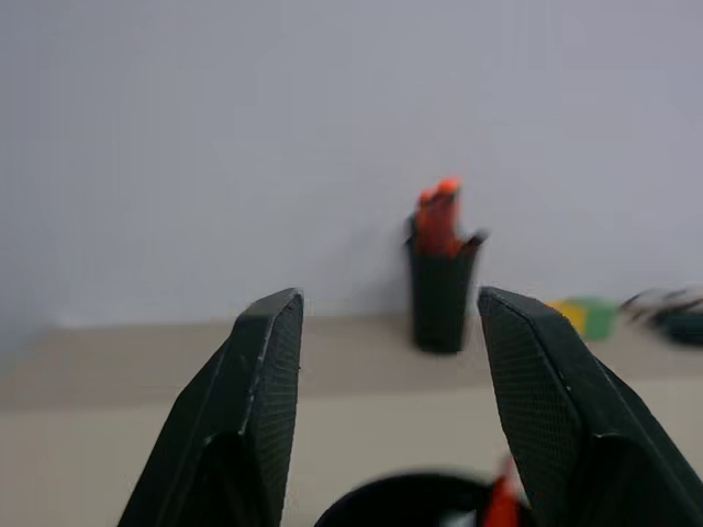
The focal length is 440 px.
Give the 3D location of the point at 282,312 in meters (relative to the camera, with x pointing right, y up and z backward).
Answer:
(-0.013, -0.009, -0.082)

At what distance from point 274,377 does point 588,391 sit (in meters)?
0.048

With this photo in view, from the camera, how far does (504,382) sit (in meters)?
0.087

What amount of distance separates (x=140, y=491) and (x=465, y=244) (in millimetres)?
456

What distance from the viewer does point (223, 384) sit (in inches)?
2.56

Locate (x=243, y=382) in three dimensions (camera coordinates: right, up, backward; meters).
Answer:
(-0.016, -0.017, -0.064)

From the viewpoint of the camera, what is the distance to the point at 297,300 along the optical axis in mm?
97

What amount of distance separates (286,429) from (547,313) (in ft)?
0.169

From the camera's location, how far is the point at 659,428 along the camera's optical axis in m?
0.060

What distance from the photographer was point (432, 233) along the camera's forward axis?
45.9 cm

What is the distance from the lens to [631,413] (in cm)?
6.0

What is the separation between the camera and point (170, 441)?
0.198 ft

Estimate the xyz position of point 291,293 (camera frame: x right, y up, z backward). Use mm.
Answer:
(-13, -6, -94)

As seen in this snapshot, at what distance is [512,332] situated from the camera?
0.081 metres

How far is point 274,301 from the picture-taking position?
8.8 centimetres
